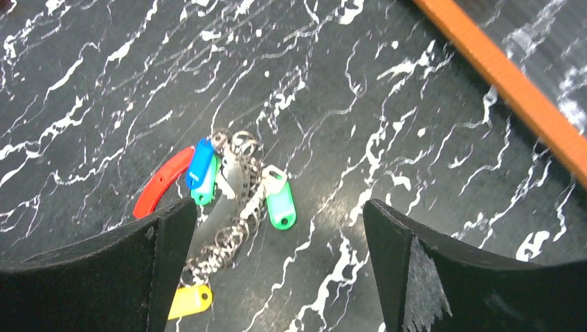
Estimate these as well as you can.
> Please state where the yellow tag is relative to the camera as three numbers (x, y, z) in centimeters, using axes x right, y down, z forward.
[-8.6, 11.1, 25.3]
